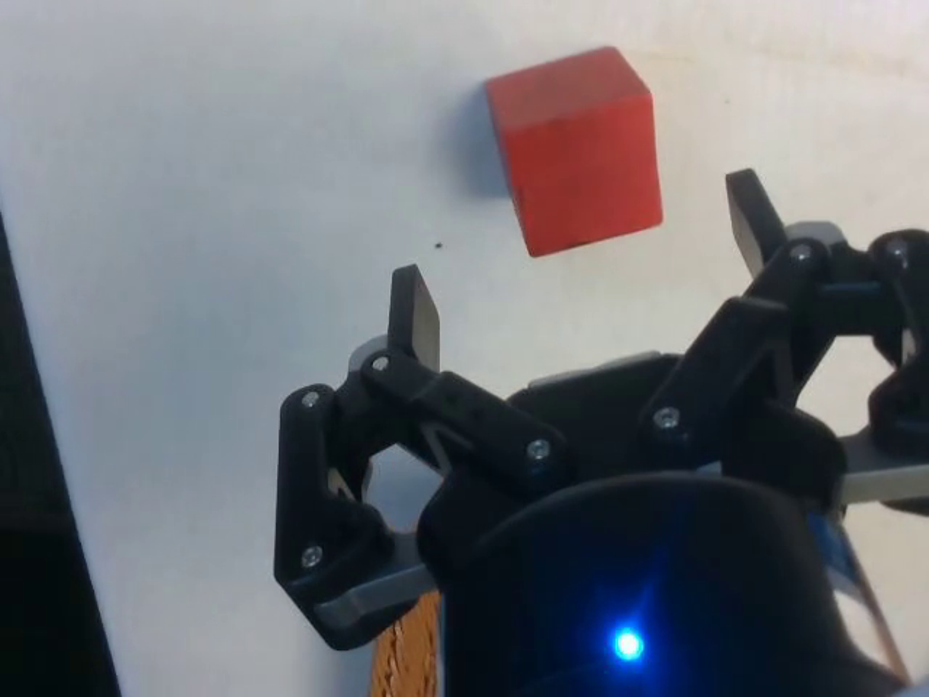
(1) I'm about to grab the red cube at column 572, row 116. How wide is it?
a) 0.097 meters
b) 0.024 meters
c) 0.048 meters
d) 0.012 meters
Solution: c
